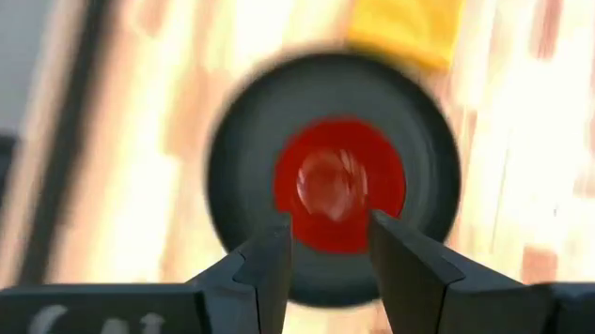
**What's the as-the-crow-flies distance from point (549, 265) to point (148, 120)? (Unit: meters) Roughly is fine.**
Roughly 0.47 meters

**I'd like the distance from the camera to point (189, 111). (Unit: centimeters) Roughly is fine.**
Roughly 30 centimeters

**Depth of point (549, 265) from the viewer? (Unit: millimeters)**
Roughly 348 millimeters

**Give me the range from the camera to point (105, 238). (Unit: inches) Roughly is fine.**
Roughly 11 inches

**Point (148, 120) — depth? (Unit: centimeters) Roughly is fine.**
Roughly 30 centimeters

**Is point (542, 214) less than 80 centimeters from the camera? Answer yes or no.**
Yes

